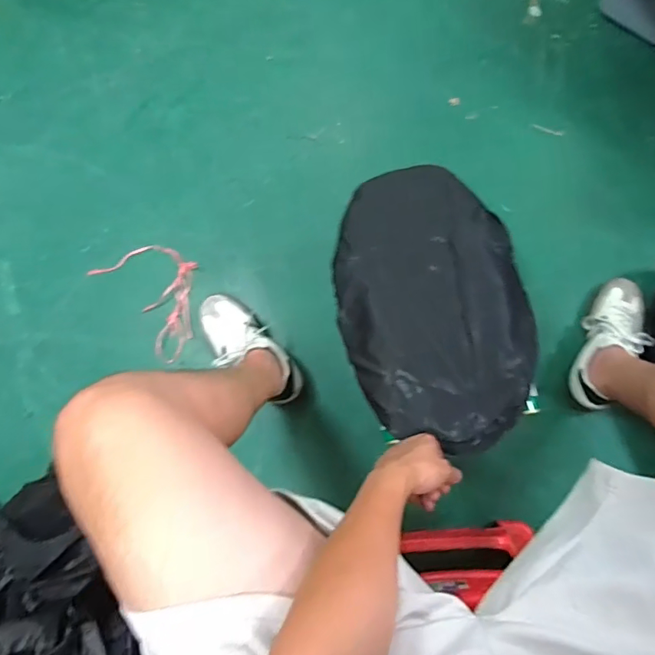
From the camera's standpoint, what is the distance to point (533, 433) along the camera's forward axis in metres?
0.876

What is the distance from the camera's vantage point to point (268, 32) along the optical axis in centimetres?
118.2

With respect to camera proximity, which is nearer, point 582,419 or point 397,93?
point 582,419

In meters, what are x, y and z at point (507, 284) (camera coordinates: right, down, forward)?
(0.282, -0.070, 0.729)

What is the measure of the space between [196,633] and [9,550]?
65.6 cm

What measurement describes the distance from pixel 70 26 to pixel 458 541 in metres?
1.486

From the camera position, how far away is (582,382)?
2.740ft

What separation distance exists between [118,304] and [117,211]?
0.727 ft

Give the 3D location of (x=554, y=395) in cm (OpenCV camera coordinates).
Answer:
(42.9, 12.3, 89.5)

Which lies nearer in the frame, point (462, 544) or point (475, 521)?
point (462, 544)

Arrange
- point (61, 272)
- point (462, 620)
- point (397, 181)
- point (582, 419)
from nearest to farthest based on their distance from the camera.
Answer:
1. point (462, 620)
2. point (397, 181)
3. point (582, 419)
4. point (61, 272)

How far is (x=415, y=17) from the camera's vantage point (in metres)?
1.149

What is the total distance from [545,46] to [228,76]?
0.789 metres

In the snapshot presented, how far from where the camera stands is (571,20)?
1076 millimetres

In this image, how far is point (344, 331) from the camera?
76.3 cm

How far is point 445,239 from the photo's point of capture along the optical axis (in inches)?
28.65

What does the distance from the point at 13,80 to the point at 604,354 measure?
1490 millimetres

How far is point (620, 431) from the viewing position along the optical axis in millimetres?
838

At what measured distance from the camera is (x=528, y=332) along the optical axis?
2.331 feet

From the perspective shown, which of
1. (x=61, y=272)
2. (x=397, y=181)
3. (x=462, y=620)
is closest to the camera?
(x=462, y=620)

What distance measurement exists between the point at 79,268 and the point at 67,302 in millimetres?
76

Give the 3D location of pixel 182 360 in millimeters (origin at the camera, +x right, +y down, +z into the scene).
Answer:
(-279, 56, 1009)

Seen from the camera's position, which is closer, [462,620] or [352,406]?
[462,620]
